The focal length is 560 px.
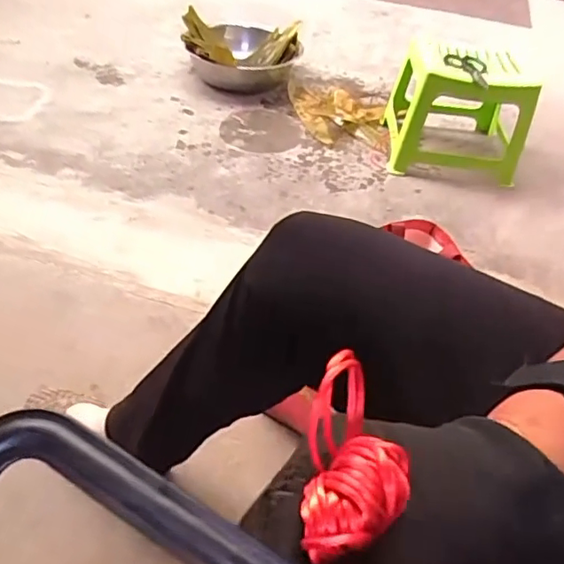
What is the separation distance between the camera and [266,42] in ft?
5.477

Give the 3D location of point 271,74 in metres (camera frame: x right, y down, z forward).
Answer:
(-0.028, -0.580, 1.530)

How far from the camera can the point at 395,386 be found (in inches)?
21.29

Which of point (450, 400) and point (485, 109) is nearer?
point (450, 400)

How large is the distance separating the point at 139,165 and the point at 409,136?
66.0 cm

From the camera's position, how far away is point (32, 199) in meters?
1.237

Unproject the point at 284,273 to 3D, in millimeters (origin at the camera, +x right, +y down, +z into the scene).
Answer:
(2, -8, 522)

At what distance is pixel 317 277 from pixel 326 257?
0.023 metres

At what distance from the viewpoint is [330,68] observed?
5.659 ft

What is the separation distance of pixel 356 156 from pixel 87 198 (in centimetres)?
68.6

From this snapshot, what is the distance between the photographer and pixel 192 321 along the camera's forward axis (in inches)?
39.05

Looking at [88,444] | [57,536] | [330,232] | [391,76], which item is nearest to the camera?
[88,444]

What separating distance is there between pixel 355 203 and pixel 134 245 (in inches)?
21.32

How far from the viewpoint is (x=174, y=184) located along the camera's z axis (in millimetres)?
1321

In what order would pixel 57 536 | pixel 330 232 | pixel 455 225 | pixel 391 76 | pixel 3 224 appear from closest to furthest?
pixel 330 232 → pixel 57 536 → pixel 3 224 → pixel 455 225 → pixel 391 76

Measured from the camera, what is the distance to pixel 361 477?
184 mm

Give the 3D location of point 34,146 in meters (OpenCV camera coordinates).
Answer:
(-0.603, -0.328, 1.323)

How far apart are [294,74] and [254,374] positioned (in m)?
1.314

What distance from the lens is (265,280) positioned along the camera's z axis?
52.9cm

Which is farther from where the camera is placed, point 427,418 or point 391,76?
point 391,76

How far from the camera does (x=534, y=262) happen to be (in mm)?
1278

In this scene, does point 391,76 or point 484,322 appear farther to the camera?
point 391,76

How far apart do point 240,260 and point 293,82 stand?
0.765m
